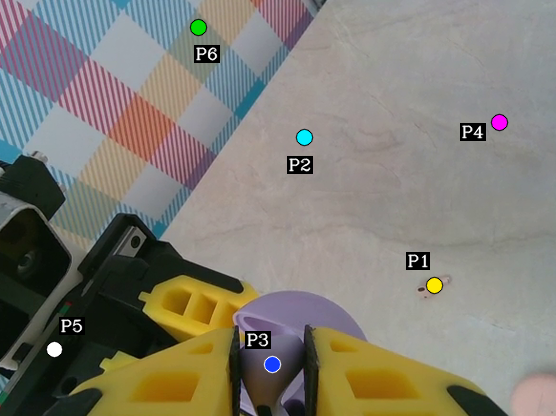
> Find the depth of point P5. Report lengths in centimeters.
~13.1 centimeters.
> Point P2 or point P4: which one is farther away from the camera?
Point P2.
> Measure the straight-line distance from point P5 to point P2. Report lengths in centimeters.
~47.8 centimeters.
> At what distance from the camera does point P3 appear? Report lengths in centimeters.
~8.9 centimeters.
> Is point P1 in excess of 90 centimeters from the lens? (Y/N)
N.
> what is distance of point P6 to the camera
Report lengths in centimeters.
~64.2 centimeters.
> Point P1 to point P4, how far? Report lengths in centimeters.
~18.7 centimeters.
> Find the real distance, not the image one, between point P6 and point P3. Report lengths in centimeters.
~66.9 centimeters.
